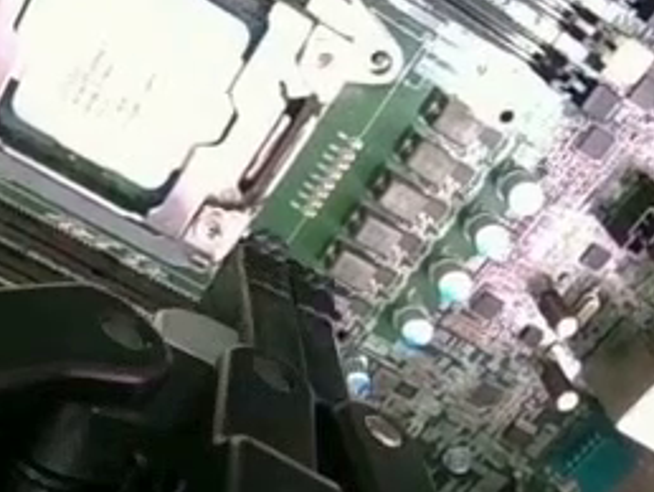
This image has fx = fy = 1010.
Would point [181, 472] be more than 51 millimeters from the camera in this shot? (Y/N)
Y.
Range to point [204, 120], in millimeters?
224 millimeters.
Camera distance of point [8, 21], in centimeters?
21.2 centimeters.
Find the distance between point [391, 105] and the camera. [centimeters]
23.5 centimeters.
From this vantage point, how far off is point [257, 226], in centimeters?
24.3 centimeters.
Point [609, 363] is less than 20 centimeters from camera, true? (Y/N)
N.
